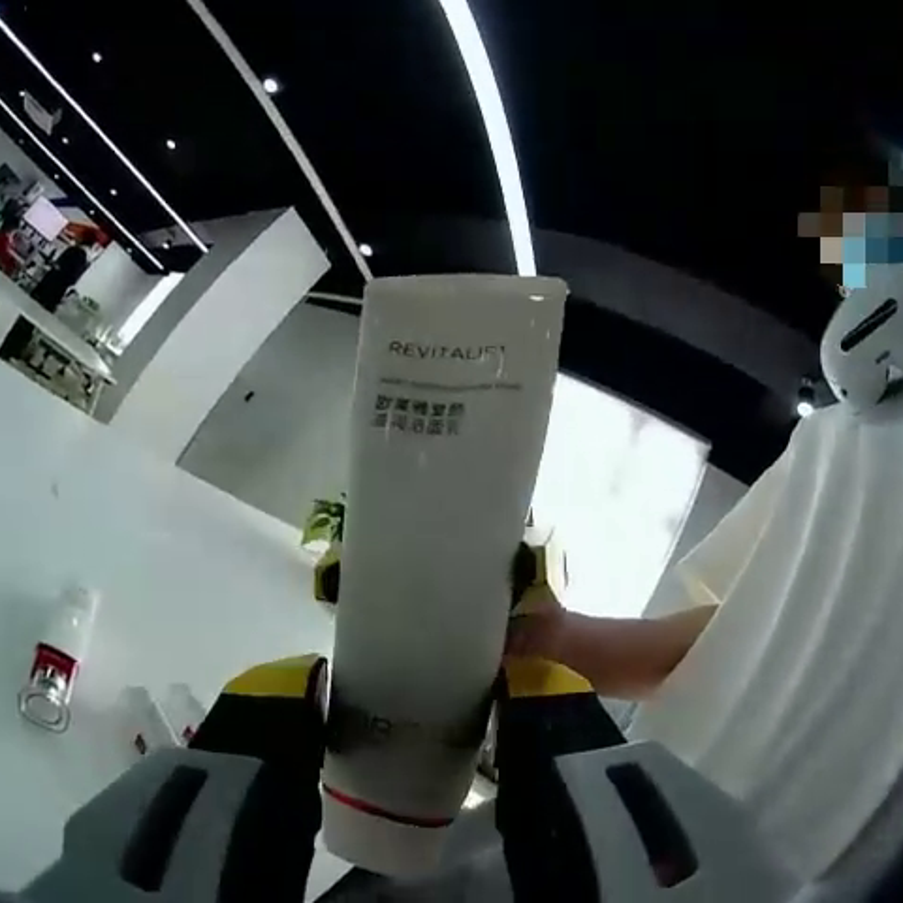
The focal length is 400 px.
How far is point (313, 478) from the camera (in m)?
3.023
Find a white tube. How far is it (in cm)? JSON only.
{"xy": [458, 348], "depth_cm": 7.3}
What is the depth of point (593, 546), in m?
2.375
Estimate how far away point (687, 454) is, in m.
2.414
